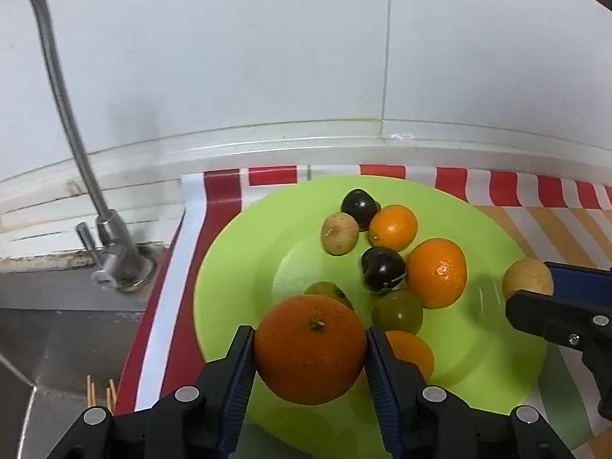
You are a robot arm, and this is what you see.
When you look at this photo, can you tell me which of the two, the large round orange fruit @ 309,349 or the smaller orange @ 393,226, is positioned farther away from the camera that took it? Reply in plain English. Between the large round orange fruit @ 309,349 and the smaller orange @ 393,226, the one lying at greater depth is the smaller orange.
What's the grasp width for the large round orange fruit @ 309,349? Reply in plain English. The large round orange fruit @ 309,349 is approximately 1.4 inches in width.
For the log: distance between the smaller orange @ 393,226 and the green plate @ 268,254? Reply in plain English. Straight-line distance, the smaller orange @ 393,226 to the green plate @ 268,254: 3.3 inches.
